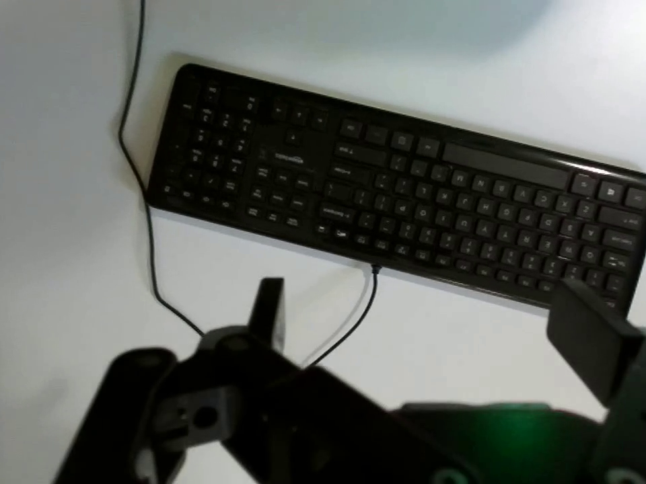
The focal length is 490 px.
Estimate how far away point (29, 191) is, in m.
0.49
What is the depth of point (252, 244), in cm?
48.1
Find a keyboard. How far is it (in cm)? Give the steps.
Pixel: (495, 216)
Opposite edges: (161, 134), (644, 252)
Size in the image = sqrt((644 - 161)^2 + (252 - 134)^2) = 497 px
Physical size ≈ 44.9 cm
Depth = focal length * physical size / size in the image = 490 * 44.9 / 497 = 44.3 cm
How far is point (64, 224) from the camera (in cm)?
49.3
